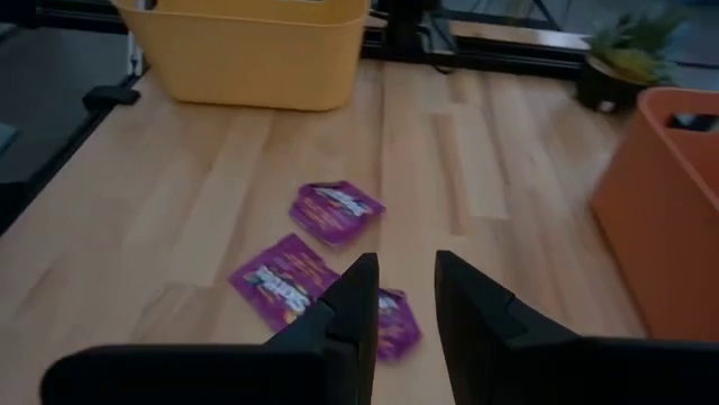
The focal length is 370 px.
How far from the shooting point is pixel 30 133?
403mm

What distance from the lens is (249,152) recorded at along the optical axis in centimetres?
41.1

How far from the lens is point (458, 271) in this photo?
0.09m

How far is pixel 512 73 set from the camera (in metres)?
0.58

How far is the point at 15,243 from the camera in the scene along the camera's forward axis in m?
0.31

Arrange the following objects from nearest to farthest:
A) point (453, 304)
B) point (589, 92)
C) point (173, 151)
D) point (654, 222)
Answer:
1. point (453, 304)
2. point (654, 222)
3. point (173, 151)
4. point (589, 92)

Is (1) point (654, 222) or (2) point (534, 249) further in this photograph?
(2) point (534, 249)

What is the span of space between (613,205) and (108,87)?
1.950ft

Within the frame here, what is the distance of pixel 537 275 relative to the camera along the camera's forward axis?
0.33 m

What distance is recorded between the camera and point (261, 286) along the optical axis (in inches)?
11.68

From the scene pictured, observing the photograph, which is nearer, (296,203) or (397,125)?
(296,203)

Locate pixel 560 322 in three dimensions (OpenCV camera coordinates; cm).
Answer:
(16.6, 9.9, 30.4)

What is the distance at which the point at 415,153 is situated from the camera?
16.99 inches

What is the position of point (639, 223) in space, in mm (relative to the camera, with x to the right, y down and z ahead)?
(241, 17, 313)

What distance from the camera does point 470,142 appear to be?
17.88 inches

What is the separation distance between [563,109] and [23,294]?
63.9 cm

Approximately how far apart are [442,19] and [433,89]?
6.45 inches

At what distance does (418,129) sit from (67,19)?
1.854ft

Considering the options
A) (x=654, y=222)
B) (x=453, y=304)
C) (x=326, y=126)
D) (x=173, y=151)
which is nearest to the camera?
(x=453, y=304)

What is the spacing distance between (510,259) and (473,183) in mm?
99

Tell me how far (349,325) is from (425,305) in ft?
0.84

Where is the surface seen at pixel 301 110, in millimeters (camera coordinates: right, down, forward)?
(-78, -120, 469)

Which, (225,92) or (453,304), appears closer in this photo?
(453,304)
